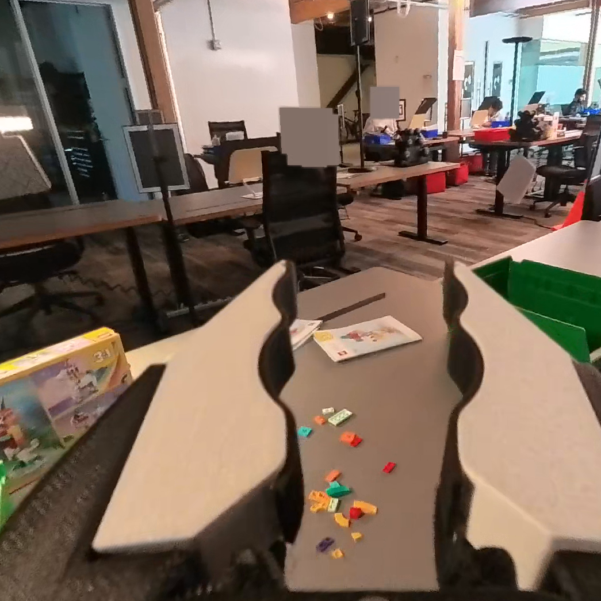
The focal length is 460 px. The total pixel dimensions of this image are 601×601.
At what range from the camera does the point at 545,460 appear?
0.067 m

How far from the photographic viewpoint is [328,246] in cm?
279.2

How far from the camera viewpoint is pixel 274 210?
2.573 m

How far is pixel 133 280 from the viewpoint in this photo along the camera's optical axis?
3918mm

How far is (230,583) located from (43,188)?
72.6 centimetres

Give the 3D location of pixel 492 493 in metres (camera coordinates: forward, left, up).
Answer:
(0.064, -0.029, -0.029)

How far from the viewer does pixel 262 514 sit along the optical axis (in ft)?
0.227

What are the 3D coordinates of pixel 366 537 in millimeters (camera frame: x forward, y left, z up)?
(461, -73, -244)

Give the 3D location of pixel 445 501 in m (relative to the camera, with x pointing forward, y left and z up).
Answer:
(0.477, -0.162, -0.220)

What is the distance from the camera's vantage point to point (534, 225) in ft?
14.378

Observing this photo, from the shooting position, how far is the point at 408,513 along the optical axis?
1.569ft

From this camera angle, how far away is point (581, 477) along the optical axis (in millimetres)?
64

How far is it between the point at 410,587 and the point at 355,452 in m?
0.190

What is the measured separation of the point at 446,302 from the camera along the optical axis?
0.129 metres
